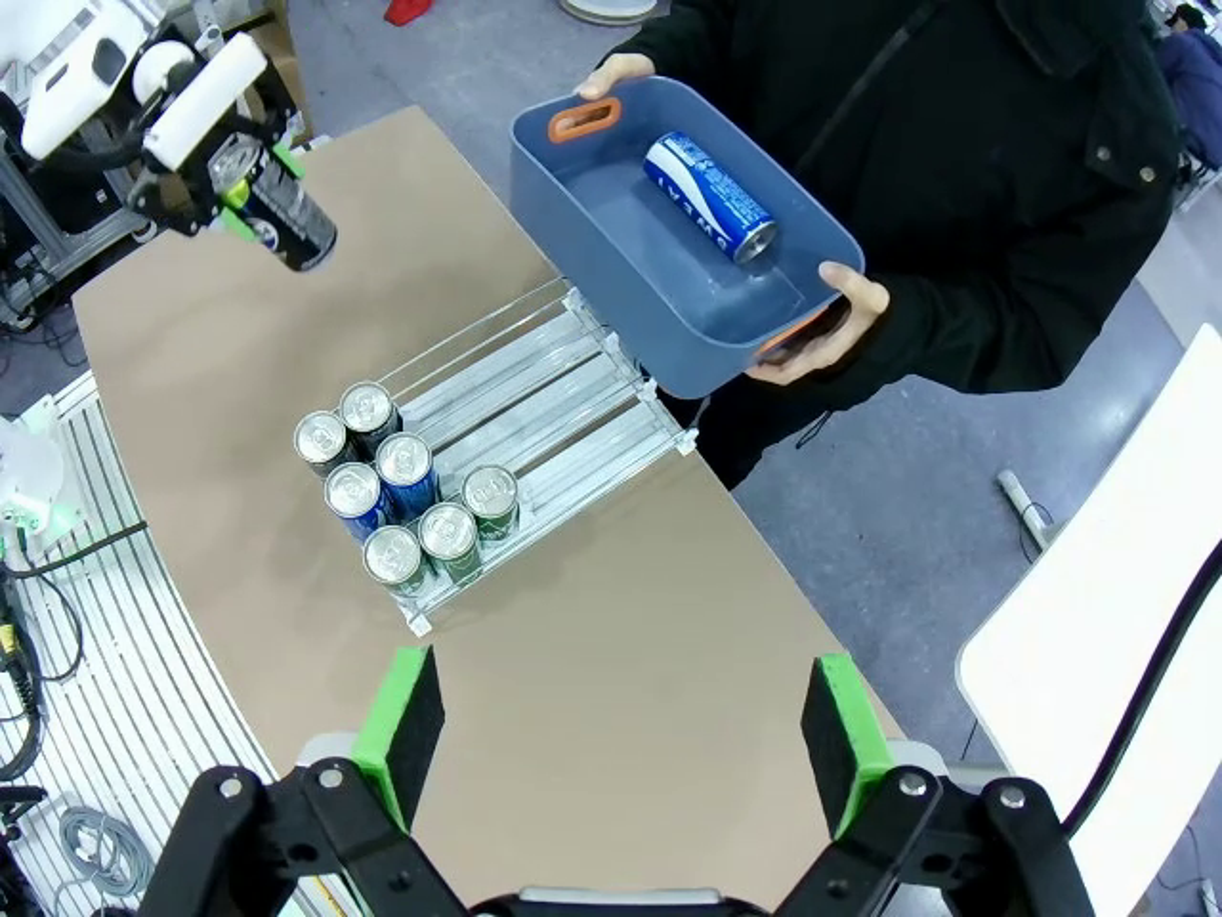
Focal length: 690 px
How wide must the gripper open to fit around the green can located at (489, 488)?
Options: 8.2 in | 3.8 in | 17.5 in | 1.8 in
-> 1.8 in
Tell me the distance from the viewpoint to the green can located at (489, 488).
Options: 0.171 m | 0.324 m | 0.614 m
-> 0.614 m
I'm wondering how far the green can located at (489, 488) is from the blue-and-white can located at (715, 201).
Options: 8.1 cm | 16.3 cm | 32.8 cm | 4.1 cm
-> 32.8 cm
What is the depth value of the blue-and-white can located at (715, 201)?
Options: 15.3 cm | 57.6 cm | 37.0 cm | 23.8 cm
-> 57.6 cm
